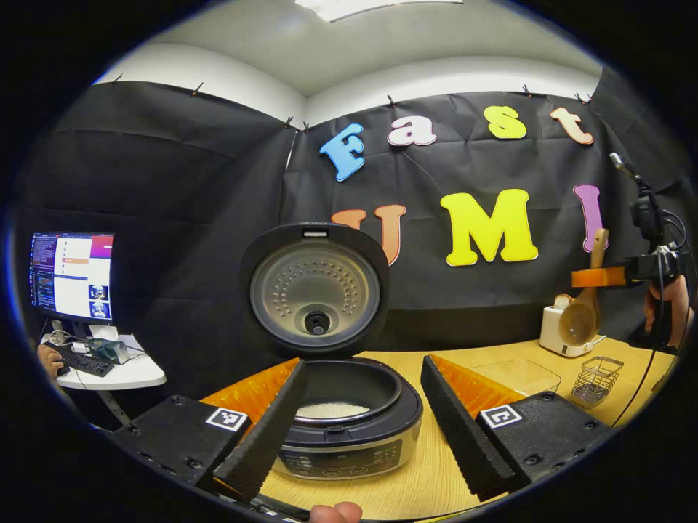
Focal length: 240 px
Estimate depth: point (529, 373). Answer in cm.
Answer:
Around 35.9 cm.
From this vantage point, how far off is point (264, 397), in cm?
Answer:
Around 9.1 cm.
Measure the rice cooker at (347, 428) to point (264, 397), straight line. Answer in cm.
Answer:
Around 12.7 cm.
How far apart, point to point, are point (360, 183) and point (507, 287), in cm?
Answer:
Around 73.1 cm.
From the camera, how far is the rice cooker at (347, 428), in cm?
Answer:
Around 16.0 cm.
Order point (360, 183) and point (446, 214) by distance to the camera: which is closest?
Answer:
Point (446, 214).
